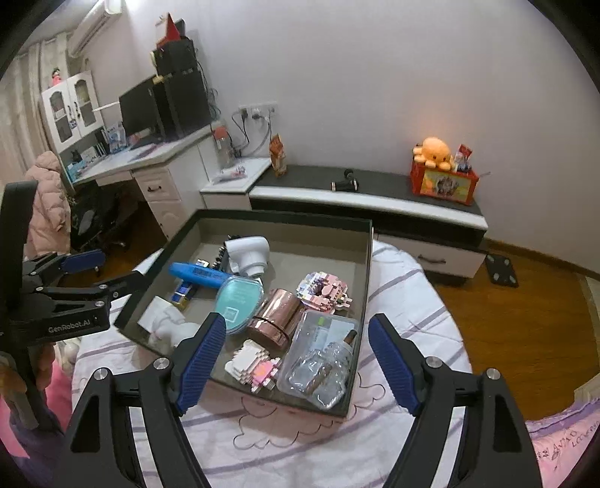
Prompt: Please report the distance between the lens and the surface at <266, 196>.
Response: 106.2 cm.

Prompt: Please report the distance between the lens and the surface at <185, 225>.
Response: 33.1 cm.

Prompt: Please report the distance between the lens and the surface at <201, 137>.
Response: 105.7 cm.

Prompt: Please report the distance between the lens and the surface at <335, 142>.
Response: 111.9 cm.

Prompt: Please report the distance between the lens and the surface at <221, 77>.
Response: 97.3 cm.

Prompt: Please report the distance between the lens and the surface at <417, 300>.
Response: 25.4 cm.

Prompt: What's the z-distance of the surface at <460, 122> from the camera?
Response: 78.9 cm.

